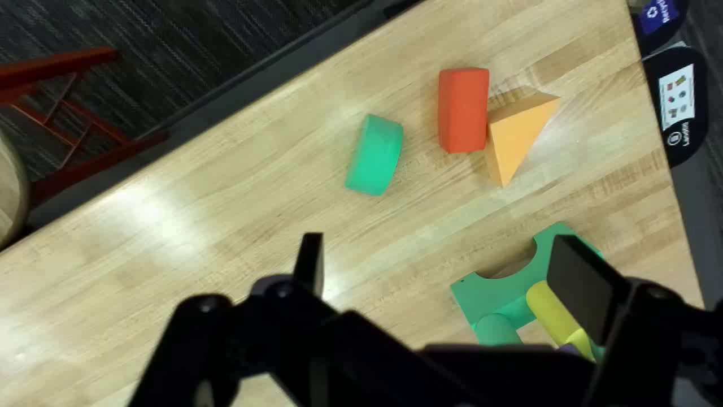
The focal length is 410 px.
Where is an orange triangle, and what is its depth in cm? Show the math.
Pixel: (518, 120)
Endpoints: (488, 164), (533, 95)
Size in pixels = √((533 - 488)² + (164 - 95)²) = 82 px
Real size ≈ 8.1 cm
Depth = focal length × real size / size in pixels = 410 × 8.1 / 82 = 40.5 cm
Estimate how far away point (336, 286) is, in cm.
49.0
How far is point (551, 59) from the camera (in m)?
0.418
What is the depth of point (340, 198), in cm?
44.7
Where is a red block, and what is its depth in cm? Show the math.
Pixel: (463, 82)
Endpoints: (462, 152), (464, 69)
Size in pixels = √((464 - 462)² + (152 - 69)²) = 83 px
Real size ≈ 7.6 cm
Depth = focal length × real size / size in pixels = 410 × 7.6 / 83 = 37.5 cm
